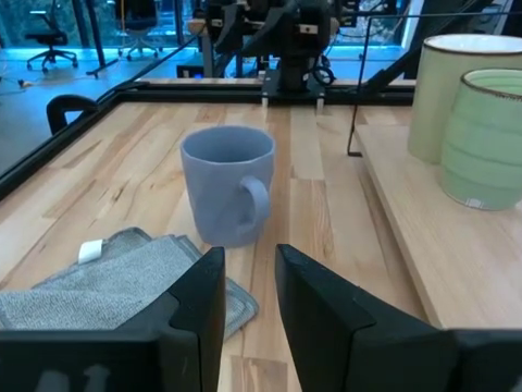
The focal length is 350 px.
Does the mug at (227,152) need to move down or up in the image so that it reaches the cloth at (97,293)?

down

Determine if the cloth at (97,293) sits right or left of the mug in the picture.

left

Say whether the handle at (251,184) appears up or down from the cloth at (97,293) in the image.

up

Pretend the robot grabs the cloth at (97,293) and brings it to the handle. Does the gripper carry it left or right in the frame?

right

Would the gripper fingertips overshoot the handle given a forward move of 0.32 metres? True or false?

true

